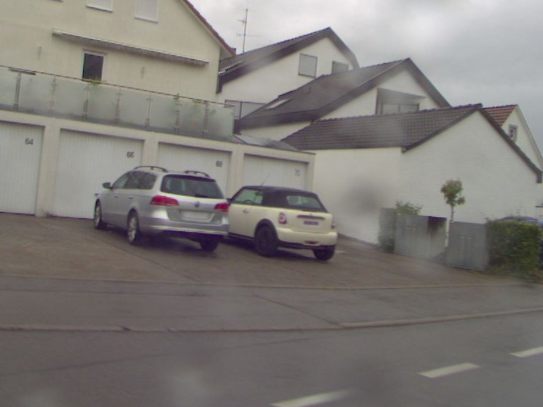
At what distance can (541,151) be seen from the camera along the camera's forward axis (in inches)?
1948

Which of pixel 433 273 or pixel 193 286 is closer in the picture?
pixel 193 286

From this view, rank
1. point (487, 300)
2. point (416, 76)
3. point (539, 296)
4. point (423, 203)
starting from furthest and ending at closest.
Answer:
point (416, 76), point (423, 203), point (539, 296), point (487, 300)

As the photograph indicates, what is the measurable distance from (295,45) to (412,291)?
27.1 metres

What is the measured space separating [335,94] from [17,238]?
2251 cm

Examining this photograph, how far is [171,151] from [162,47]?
271 inches

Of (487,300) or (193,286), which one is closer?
(193,286)

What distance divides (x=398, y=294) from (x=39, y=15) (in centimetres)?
1635

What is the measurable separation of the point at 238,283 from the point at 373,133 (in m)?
14.9

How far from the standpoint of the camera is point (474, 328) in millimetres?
8836

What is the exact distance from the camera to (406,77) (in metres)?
32.6

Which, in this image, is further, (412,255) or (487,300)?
(412,255)

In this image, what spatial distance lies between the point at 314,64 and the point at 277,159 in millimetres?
18258

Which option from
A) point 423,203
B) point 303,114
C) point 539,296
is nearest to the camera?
point 539,296

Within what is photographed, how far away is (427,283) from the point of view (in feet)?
42.5

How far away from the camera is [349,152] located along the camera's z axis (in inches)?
880

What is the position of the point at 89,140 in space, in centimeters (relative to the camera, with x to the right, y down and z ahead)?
(-487, -164, 1728)

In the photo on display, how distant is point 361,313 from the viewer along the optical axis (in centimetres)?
858

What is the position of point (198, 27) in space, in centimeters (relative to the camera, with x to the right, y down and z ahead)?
(-277, -644, 2473)

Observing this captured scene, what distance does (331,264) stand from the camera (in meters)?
14.3

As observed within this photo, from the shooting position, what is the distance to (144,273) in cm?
925

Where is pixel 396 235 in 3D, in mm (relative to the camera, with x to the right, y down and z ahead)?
(3537, 867, 19633)

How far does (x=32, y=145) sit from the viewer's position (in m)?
16.4
